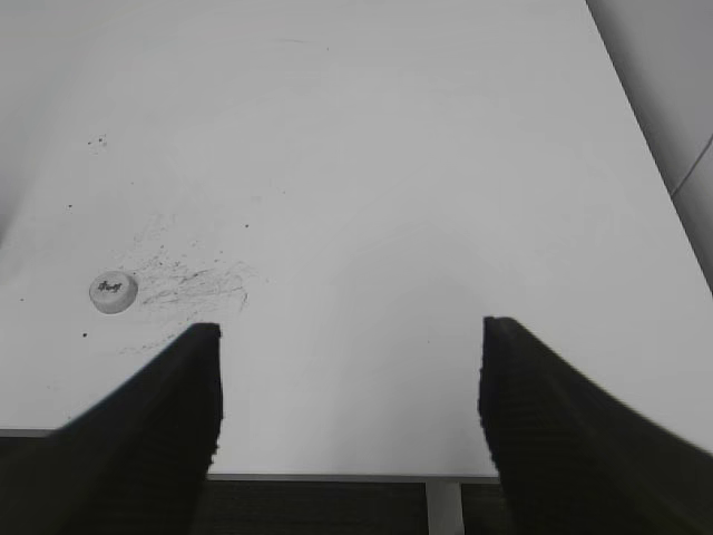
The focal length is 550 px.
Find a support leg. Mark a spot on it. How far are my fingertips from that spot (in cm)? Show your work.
Where the fingertips would meet: at (354, 361), depth ≈ 12.1 cm
Support leg: at (445, 507), depth ≈ 93.7 cm
Ahead = object depth - fingertip depth = 93.7 - 12.1 = 81.6 cm
Right of the fingertips ≈ 14.7 cm
Down from the fingertips ≈ 41.8 cm
Straight-line distance = √(ahead² + right² + down²) = √(81.6² + 14.7² + 41.8²) = 92.9 cm
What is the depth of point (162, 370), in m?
0.09
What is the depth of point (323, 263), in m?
0.42
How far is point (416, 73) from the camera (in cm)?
55.6
